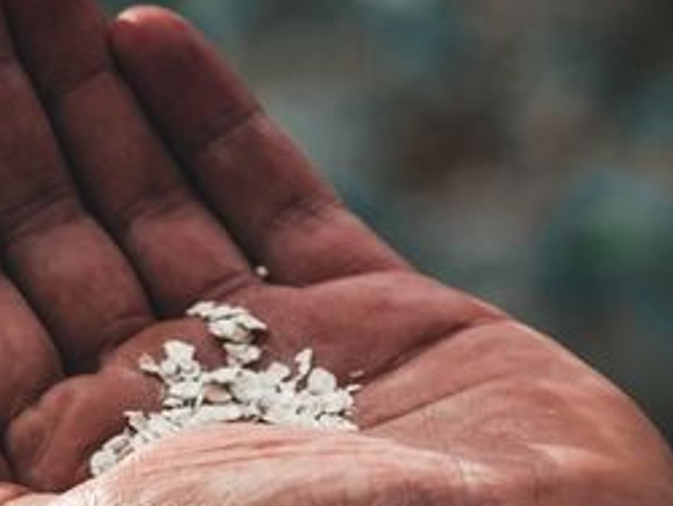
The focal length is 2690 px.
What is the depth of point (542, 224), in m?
0.65
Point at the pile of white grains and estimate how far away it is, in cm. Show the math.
Position in the image: (230, 388)
Edges: (90, 461), (356, 386)
Span in pixels = √((356 - 90)² + (461 - 386)²) = 276 px
Real span ≈ 4.9 cm
Distance from the camera = focal length × real span / span in pixels = 2690 × 4.9 / 276 = 47.8 cm
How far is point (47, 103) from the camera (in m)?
0.52
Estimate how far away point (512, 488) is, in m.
0.43
